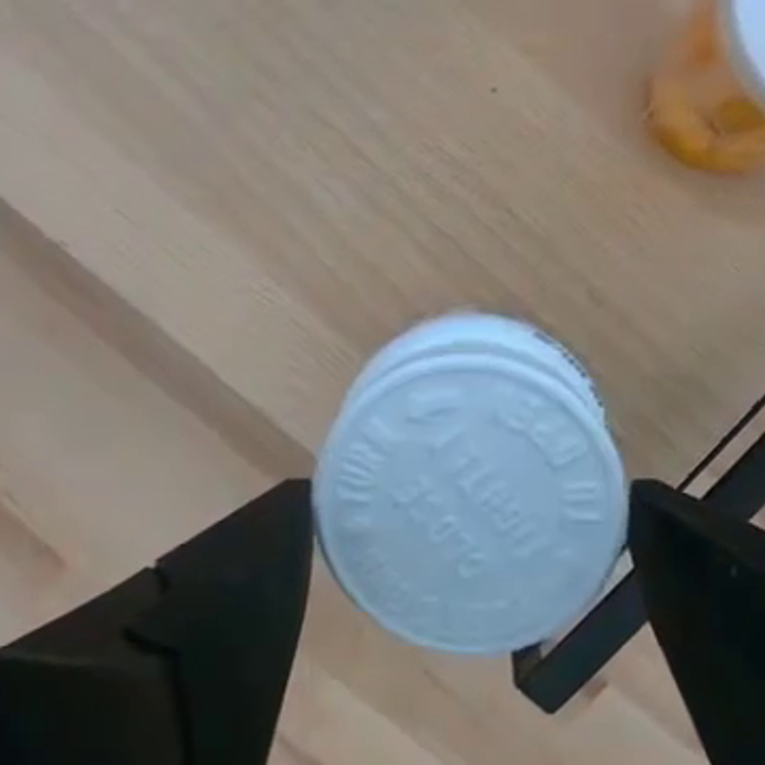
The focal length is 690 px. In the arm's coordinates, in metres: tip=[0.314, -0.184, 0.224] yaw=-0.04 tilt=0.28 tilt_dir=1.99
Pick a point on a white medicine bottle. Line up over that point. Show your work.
White medicine bottle: at (470, 500)
Where the gripper would land: (481, 506)
Offset right in the image ~ -0.001 m
Offset up in the image ~ 0.003 m
Image right, in the arm's axes = (cos(yaw), sin(yaw)) = (cos(-0.04), sin(-0.04)) = (0.999, -0.040)
Image up, in the arm's axes = (-sin(yaw), cos(yaw)) = (0.040, 0.999)
Move = offset right * image right + offset up * image up = -0.001 * (0.999, -0.040) + 0.003 * (0.040, 0.999) = (-0.001, 0.003) m
New position = tip + move = (0.314, -0.184) + (-0.001, 0.003) = (0.313, -0.181) m
Distance to move = sqrt((-0.001)**2 + 0.003**2) = 0.003 m
Already lined up (within 0.02 m)? 0.003 < 0.02, so yes
